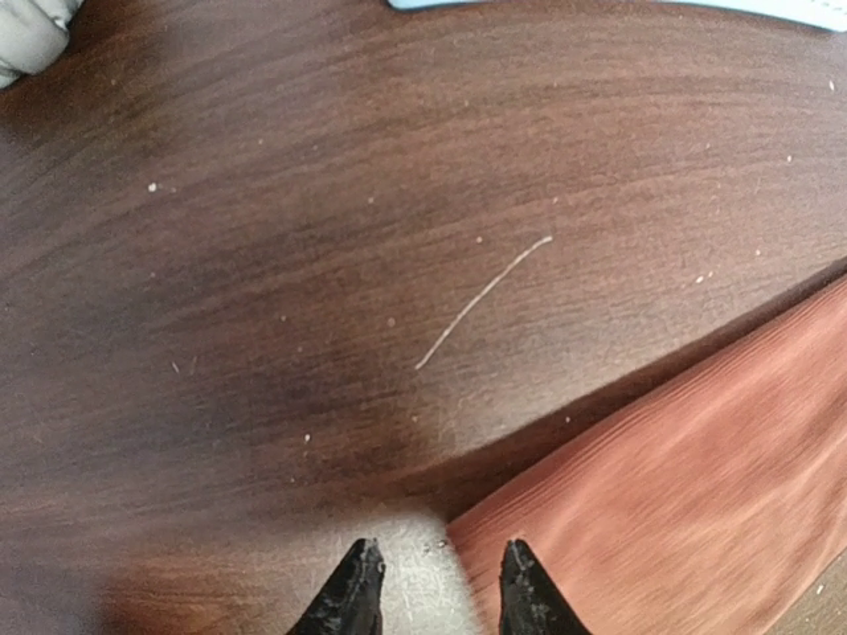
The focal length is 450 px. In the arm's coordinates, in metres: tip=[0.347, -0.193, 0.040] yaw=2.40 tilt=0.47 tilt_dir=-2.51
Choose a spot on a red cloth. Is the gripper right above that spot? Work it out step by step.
Red cloth: pixel (687, 490)
Going straight down, the gripper lands at: (428, 512)
Offset right in the picture: about 0.092 m
Offset up in the picture: about -0.001 m
Picture right, in the arm's axes = (cos(yaw), sin(yaw)) = (cos(2.40), sin(2.40)) = (-0.737, 0.675)
Picture up, in the arm's axes = (-sin(yaw), cos(yaw)) = (-0.675, -0.737)
Move = offset right * picture right + offset up * picture up = 0.092 * (-0.737, 0.675) + (-0.001) * (-0.675, -0.737) = (-0.067, 0.063) m
New position = tip + move = (0.347, -0.193) + (-0.067, 0.063) = (0.280, -0.130) m
Distance to move = sqrt((-0.067)^2 + 0.063^2) = 0.092 m
Lined up (within 0.02 m)? 0.092 >= 0.02, so no
